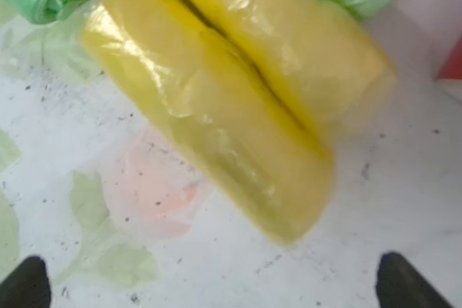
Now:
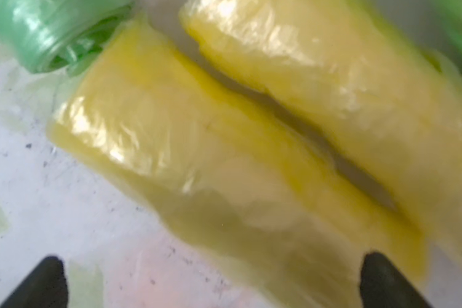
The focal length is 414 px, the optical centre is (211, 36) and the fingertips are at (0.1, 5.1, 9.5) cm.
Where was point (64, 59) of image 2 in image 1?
[51, 8]
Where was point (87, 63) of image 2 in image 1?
[73, 7]
